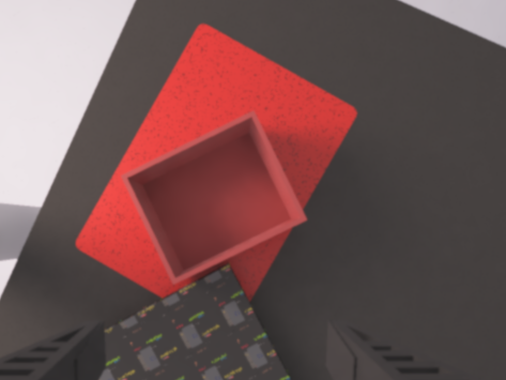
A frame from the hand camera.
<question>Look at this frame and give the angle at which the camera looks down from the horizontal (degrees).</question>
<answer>84°</answer>
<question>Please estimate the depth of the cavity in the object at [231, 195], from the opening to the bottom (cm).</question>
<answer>7 cm</answer>
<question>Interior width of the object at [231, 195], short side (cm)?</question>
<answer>12 cm</answer>
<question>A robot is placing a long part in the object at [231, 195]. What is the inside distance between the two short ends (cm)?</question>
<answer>15 cm</answer>
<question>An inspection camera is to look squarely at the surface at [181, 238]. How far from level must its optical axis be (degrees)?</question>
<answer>90°</answer>
